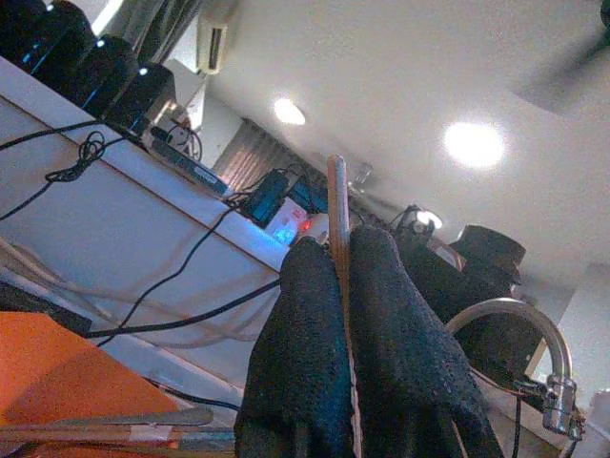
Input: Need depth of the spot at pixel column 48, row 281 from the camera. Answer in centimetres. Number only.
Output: 42.8
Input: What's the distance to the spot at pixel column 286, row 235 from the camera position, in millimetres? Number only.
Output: 544
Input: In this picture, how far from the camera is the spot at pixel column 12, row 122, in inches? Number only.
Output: 15.7
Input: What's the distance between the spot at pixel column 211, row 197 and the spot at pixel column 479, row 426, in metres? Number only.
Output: 0.433
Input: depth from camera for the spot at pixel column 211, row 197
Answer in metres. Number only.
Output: 0.459
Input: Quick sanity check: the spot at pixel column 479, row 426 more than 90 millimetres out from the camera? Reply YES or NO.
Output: NO
